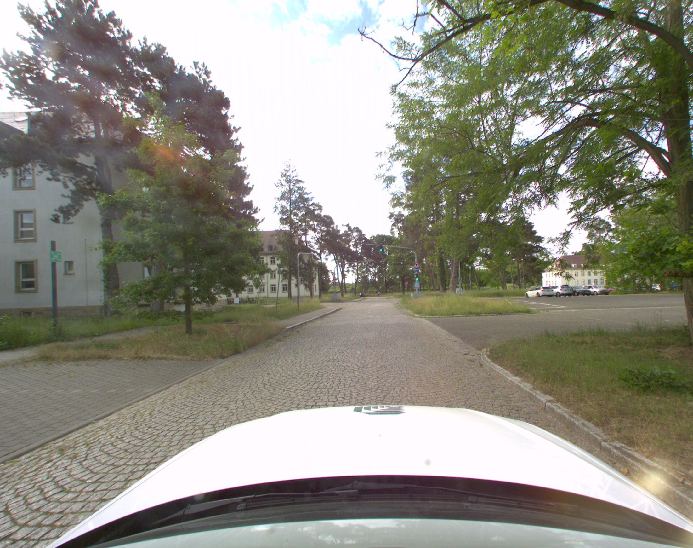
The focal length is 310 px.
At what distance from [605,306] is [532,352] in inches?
750

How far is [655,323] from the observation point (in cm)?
690

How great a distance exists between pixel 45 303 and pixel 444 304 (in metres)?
26.8

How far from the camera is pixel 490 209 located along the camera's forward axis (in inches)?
248

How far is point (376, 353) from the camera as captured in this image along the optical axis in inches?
290

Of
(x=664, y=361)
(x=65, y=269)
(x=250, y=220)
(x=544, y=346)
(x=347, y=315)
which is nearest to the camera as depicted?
(x=664, y=361)

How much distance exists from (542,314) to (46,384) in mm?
18526

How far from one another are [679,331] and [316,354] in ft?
24.0

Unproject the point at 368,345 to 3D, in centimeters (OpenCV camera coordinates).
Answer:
(64, 196, 828)

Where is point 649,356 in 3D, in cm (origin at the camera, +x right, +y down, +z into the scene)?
(518, 138, 468)

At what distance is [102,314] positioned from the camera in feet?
73.2

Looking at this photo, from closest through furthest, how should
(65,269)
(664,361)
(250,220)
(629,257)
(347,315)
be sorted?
(629,257) → (664,361) → (250,220) → (347,315) → (65,269)

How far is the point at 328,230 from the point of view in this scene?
5586cm

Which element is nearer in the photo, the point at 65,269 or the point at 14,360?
the point at 14,360

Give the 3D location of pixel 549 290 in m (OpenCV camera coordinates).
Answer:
(25.90, 2.11, 36.51)

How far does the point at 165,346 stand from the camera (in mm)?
9025

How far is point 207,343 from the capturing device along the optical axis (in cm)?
901

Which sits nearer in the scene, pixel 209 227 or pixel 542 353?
pixel 542 353

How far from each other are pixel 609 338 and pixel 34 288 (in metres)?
34.2

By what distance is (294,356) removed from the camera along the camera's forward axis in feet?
25.2

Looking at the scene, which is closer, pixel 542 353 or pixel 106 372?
pixel 542 353

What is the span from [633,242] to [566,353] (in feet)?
10.4

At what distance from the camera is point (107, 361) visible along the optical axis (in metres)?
8.28
